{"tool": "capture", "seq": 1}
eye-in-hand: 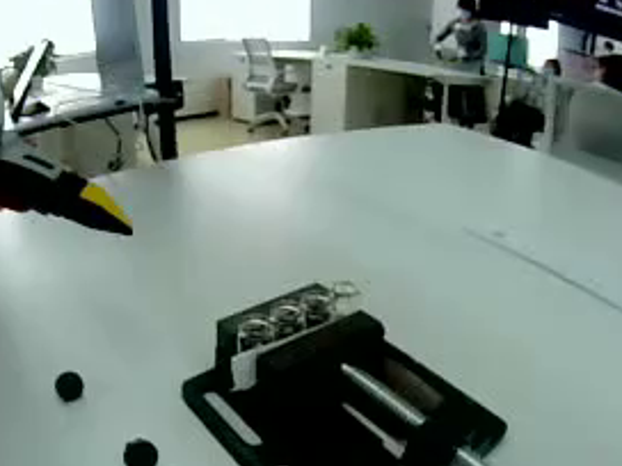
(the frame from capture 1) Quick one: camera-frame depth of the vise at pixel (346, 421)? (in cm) 24.7
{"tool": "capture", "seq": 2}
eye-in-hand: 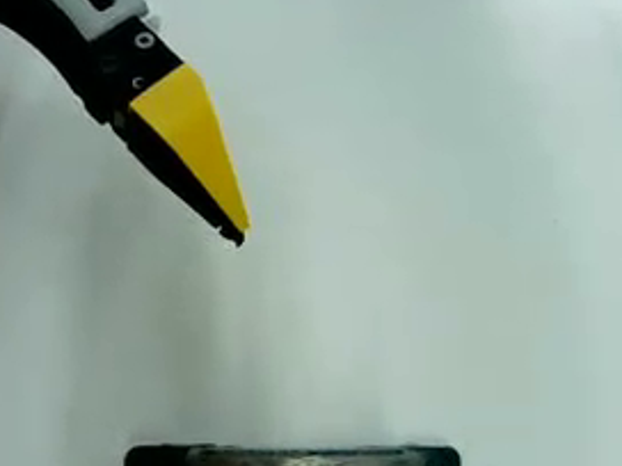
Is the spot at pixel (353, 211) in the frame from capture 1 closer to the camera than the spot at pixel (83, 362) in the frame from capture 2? No.
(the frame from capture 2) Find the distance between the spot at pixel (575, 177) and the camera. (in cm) 26.6
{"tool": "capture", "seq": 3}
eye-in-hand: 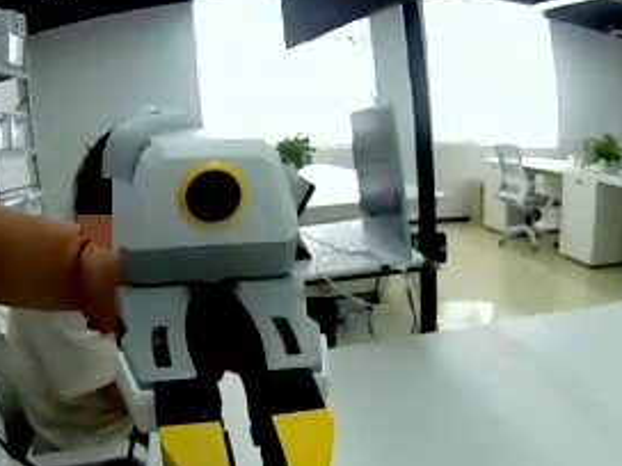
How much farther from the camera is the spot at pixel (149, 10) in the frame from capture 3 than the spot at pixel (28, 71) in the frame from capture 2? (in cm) 366.9
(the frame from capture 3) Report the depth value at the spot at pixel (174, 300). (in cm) 20.0
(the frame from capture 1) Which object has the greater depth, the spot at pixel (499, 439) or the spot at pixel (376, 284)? spot at pixel (376, 284)
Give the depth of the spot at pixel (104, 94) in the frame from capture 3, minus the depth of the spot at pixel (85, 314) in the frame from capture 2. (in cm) 380.4
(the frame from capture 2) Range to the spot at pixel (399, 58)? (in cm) 28.8
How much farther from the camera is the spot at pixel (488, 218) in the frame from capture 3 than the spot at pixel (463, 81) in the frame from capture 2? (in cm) 437.1
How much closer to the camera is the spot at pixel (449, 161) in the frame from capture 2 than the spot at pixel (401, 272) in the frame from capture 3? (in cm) 51.9
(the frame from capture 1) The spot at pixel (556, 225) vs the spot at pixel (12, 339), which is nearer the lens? spot at pixel (12, 339)
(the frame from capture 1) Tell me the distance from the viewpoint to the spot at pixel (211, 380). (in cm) 28.4
